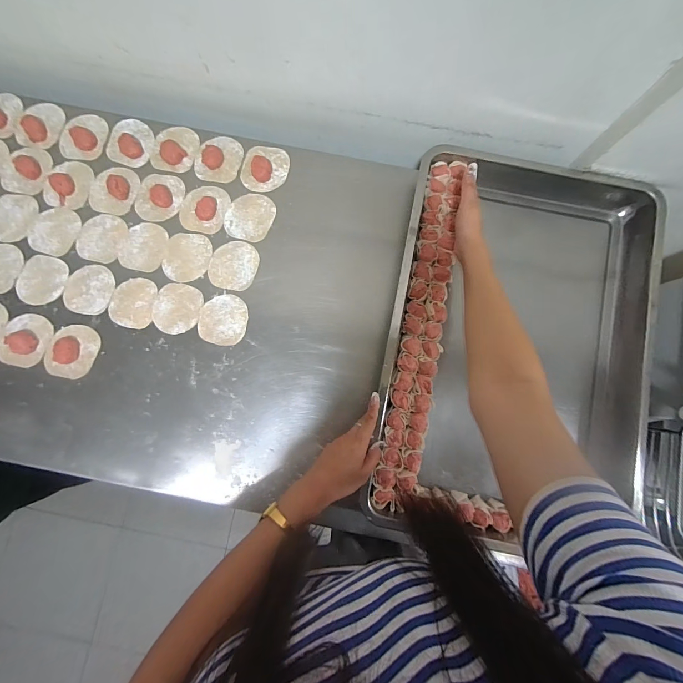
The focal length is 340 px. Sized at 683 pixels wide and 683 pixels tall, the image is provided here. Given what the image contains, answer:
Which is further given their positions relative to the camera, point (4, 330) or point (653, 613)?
point (4, 330)

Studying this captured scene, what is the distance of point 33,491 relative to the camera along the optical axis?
0.82 m

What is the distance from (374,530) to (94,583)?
53.44 inches

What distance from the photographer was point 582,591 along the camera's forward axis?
0.20m

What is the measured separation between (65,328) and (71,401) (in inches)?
4.80

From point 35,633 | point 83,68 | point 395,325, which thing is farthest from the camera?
point 35,633

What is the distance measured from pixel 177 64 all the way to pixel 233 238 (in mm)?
270

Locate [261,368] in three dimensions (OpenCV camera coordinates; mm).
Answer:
(-131, 45, 548)

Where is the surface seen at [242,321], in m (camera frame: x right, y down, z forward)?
(-0.163, -0.032, 0.556)

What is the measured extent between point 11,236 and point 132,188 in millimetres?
216

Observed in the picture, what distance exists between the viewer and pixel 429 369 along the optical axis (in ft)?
1.69

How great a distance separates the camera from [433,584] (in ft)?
0.78

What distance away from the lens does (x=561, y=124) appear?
20.44 inches

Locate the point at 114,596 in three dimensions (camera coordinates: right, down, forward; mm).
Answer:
(-836, 935, 1235)

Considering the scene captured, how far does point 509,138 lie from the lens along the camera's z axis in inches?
21.71

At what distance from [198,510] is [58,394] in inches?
37.58

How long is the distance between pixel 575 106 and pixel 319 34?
0.38m

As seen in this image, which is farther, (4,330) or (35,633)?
(35,633)

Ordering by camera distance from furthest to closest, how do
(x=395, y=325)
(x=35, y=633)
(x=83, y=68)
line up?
(x=35, y=633) → (x=83, y=68) → (x=395, y=325)

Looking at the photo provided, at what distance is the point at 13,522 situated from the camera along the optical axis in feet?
4.09

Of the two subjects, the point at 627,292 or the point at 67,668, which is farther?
the point at 67,668

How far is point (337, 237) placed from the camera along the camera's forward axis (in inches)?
22.75

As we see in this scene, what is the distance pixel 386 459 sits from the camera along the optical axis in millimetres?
498
